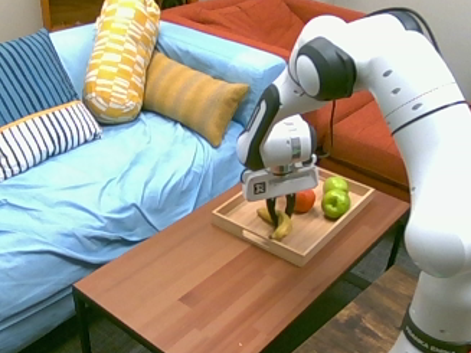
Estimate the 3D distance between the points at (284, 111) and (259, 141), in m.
0.107
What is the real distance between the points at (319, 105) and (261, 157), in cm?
18.4
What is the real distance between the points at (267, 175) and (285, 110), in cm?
31.4
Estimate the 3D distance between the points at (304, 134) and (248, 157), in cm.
13.5
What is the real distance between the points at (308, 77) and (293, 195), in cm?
46.4
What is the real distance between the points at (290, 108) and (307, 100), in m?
0.039
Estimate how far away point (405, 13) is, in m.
0.914
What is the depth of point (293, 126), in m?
1.281
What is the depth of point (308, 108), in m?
1.125
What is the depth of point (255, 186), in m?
1.432
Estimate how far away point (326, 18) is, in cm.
100.0
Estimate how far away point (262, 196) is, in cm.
145.1
